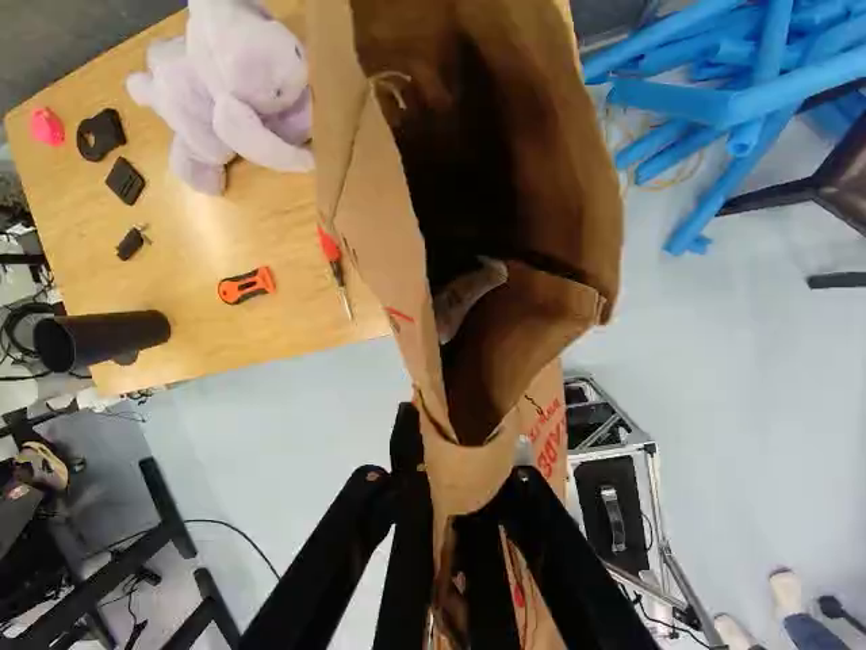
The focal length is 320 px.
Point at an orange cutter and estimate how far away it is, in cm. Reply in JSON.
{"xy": [248, 285], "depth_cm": 57.5}
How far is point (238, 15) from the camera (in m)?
0.34
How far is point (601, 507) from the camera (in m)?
0.77
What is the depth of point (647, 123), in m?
1.04
